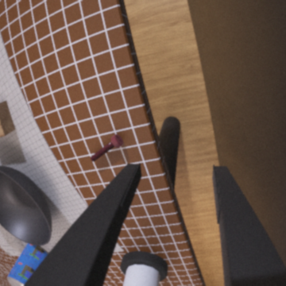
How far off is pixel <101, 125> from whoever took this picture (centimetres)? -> 25.3 centimetres.
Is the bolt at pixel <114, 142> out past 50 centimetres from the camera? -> No.
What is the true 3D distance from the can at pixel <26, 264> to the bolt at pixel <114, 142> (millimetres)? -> 362 millimetres.
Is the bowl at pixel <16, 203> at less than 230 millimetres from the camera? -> No.
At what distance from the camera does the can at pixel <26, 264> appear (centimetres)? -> 35.7 centimetres.
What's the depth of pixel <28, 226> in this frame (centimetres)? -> 34.2 centimetres.
